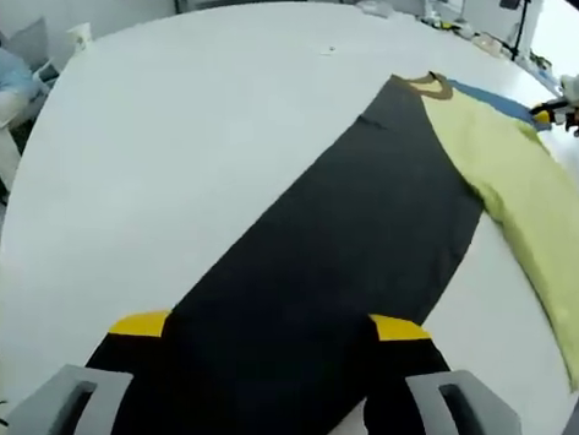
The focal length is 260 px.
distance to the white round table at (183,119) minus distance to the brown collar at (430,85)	-102 millimetres
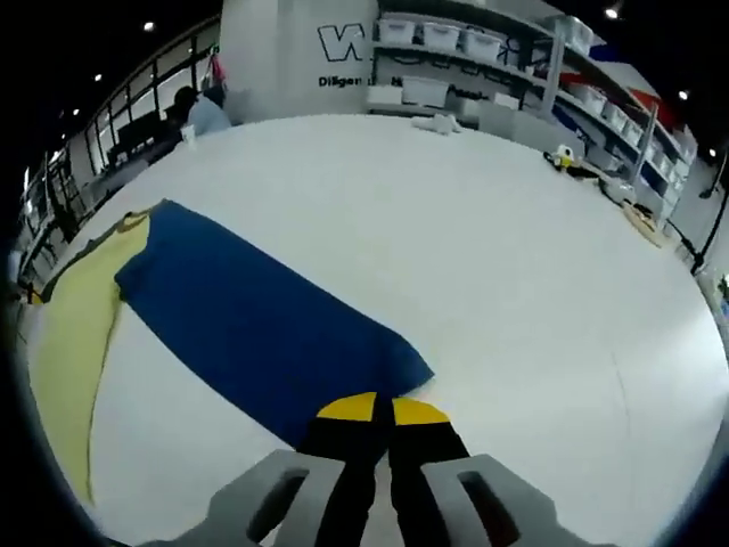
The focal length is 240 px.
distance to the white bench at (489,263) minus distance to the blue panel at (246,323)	60 millimetres
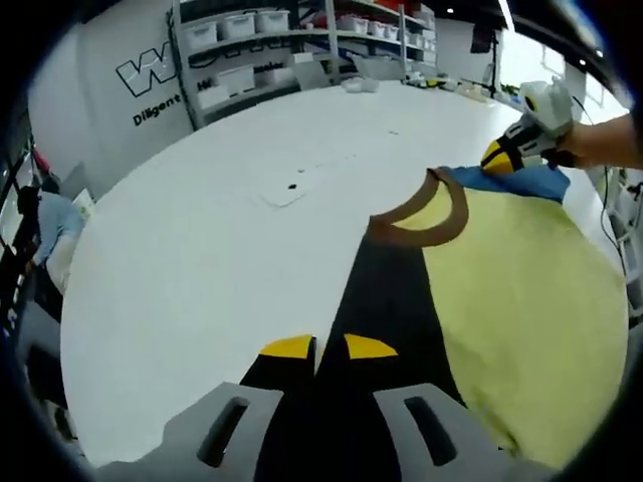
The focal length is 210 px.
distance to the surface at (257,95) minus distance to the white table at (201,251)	1598 millimetres
